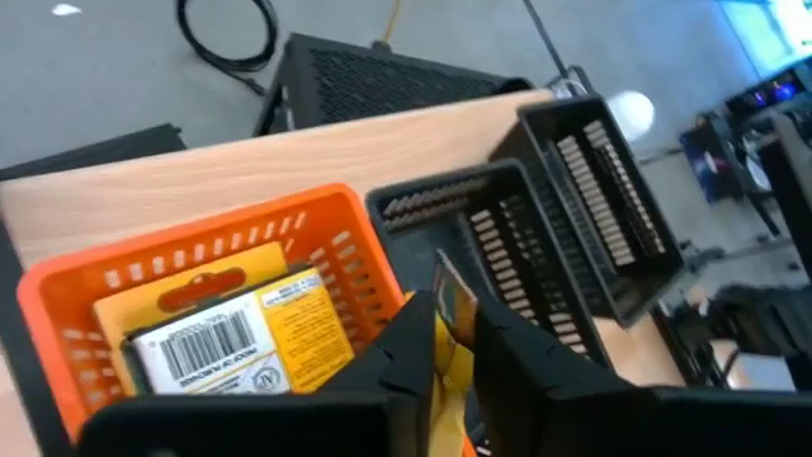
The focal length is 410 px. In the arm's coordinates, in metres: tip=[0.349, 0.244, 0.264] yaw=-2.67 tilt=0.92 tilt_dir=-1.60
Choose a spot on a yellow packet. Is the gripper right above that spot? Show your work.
Yellow packet: at (447, 333)
Spot straight below the gripper: (334, 344)
Error right in the image ≈ -0.003 m
Error up in the image ≈ -0.008 m, ignoring height (the point only appears above the landing spot because of the viewpoint)
Image right, in the arm's axes = (cos(yaw), sin(yaw)) = (cos(-2.67), sin(-2.67)) = (-0.891, -0.454)
Image up, in the arm's axes = (-sin(yaw), cos(yaw)) = (0.454, -0.891)
Move = error right * image right + error up * image up = -0.003 * (-0.891, -0.454) + (-0.008) * (0.454, -0.891) = (-0.001, 0.008) m
Goal = tip + move = (0.349, 0.244) + (-0.001, 0.008) = (0.348, 0.252) m
Distance to move = sqrt((-0.001)^2 + 0.008^2) = 0.008 m
Lined up (within 0.02 m)? 0.008 < 0.02, so yes
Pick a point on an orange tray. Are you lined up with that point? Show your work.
Orange tray: at (78, 286)
Spot straight below the gripper: (334, 344)
Error right in the image ≈ -0.090 m
Error up in the image ≈ 0.009 m
Image right, in the arm's axes = (cos(yaw), sin(yaw)) = (cos(-2.67), sin(-2.67)) = (-0.891, -0.454)
Image up, in the arm's axes = (-sin(yaw), cos(yaw)) = (0.454, -0.891)
Move = error right * image right + error up * image up = -0.090 * (-0.891, -0.454) + 0.009 * (0.454, -0.891) = (0.084, 0.033) m
Goal = tip + move = (0.349, 0.244) + (0.084, 0.033) = (0.433, 0.277) m
Distance to move = sqrt(0.084^2 + 0.033^2) = 0.090 m
Lined up (within 0.02 m)? 0.090 >= 0.02, so no
